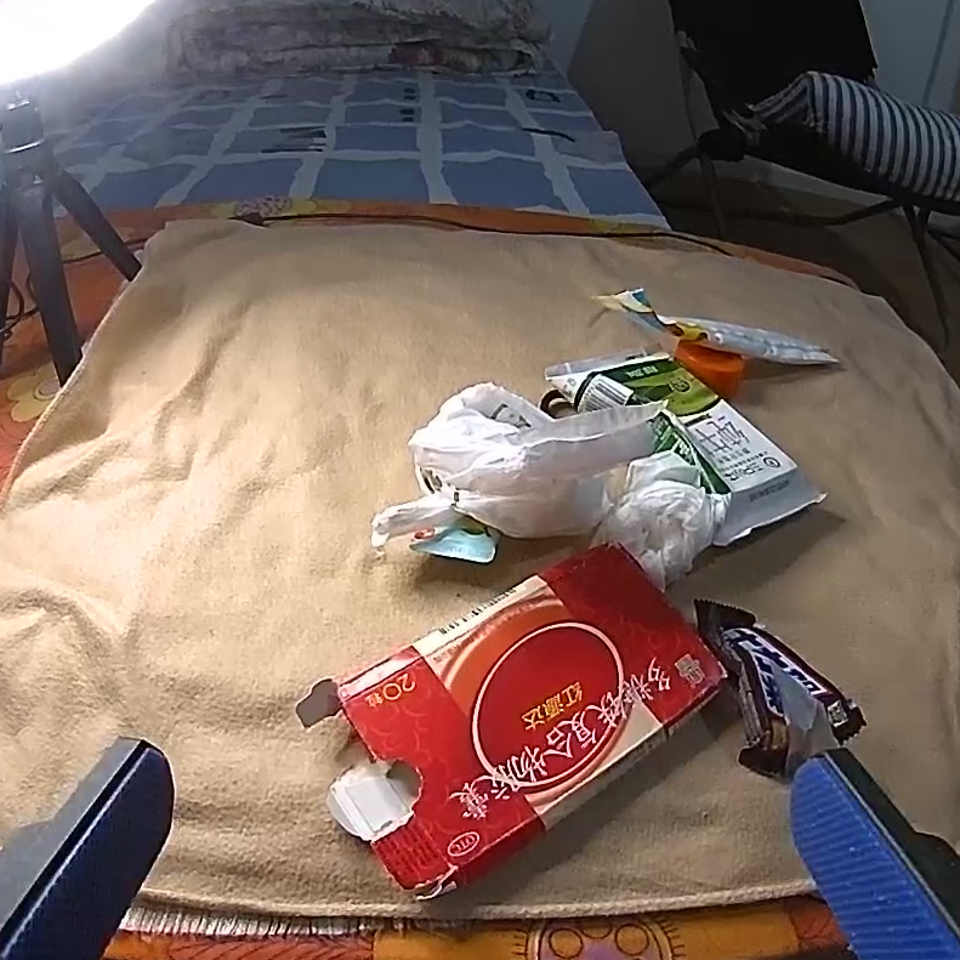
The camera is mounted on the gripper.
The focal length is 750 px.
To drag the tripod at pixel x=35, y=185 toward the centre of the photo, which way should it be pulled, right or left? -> Right.
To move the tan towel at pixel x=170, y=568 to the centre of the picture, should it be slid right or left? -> Right.
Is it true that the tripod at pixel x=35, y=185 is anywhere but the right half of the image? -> Yes.
